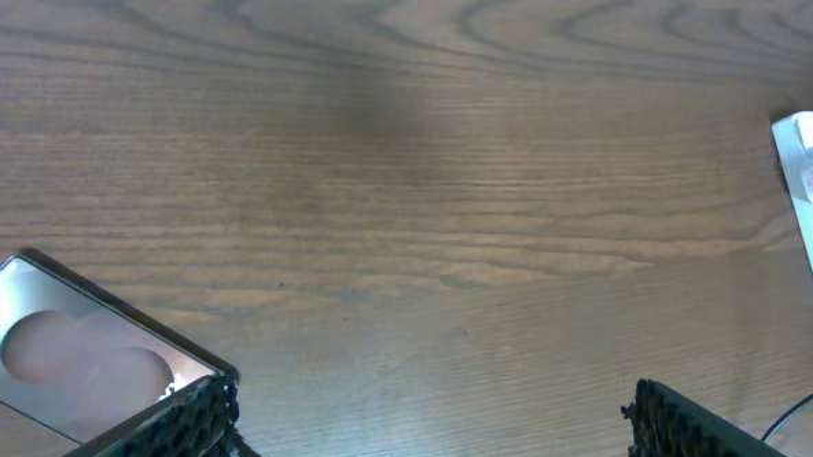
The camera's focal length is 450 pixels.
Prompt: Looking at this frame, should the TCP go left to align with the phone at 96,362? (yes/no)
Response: yes

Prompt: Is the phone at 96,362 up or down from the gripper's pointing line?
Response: down

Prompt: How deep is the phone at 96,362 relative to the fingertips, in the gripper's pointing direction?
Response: about 0.151 metres

